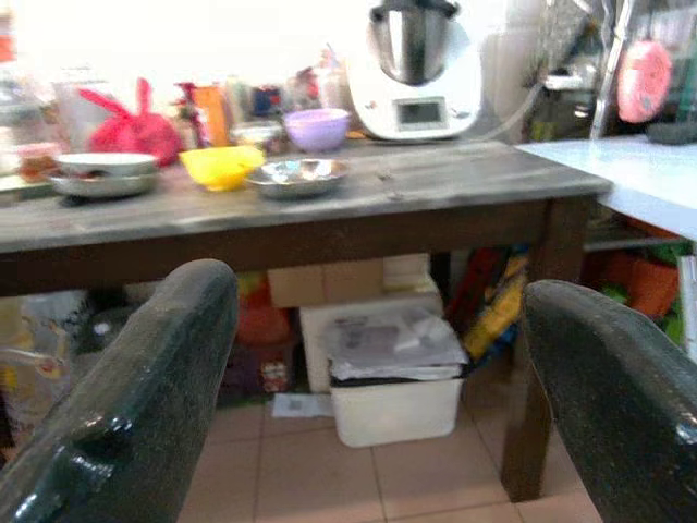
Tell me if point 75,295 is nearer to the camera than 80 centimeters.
No.
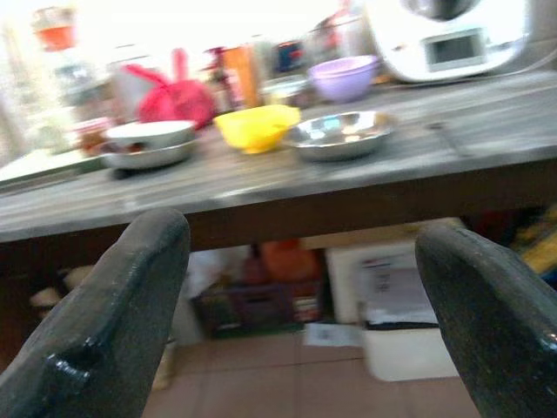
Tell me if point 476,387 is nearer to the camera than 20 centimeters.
Yes.
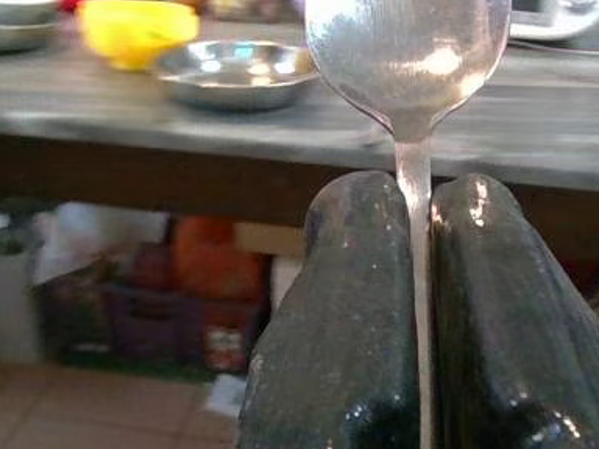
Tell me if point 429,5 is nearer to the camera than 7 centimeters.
No.
